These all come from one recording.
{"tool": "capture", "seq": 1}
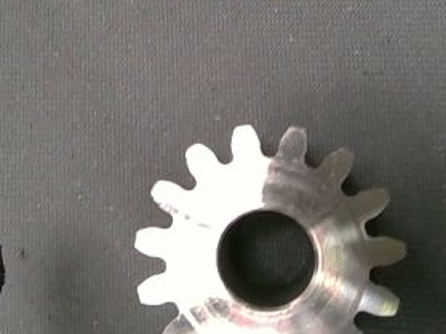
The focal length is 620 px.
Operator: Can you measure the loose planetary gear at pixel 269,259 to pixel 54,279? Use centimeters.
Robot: 4.2 centimeters
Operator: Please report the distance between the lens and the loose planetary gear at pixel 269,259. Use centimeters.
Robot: 11.7 centimeters
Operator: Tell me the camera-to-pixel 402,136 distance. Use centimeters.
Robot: 11.8 centimeters
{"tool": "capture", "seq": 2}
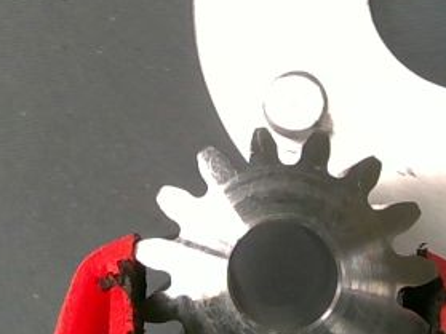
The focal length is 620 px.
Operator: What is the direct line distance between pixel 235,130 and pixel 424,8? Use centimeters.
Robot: 5.6 centimeters
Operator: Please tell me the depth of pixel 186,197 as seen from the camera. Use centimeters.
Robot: 8.7 centimeters
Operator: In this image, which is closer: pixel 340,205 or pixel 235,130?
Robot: pixel 340,205
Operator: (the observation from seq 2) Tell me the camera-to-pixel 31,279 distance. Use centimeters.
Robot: 15.9 centimeters
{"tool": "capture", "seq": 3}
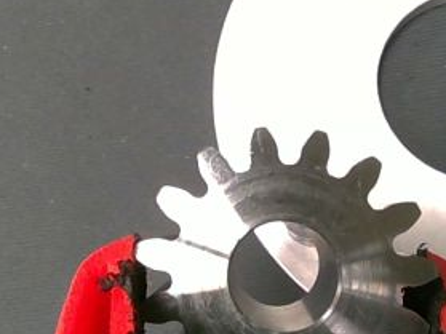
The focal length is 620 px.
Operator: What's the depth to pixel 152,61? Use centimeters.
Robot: 17.5 centimeters
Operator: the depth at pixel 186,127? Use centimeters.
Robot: 17.1 centimeters
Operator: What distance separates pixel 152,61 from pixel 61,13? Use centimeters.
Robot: 3.3 centimeters
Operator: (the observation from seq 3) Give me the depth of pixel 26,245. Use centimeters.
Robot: 17.4 centimeters
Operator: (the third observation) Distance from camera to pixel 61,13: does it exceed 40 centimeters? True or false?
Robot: false
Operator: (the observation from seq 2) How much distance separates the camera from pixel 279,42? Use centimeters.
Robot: 15.0 centimeters
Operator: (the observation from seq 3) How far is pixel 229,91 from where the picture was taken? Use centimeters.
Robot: 16.4 centimeters
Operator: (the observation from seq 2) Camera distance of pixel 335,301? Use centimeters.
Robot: 8.2 centimeters
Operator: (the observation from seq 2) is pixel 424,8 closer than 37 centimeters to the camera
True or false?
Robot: true
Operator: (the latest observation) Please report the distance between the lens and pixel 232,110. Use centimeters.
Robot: 16.3 centimeters
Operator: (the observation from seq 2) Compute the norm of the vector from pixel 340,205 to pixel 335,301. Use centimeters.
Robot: 1.3 centimeters
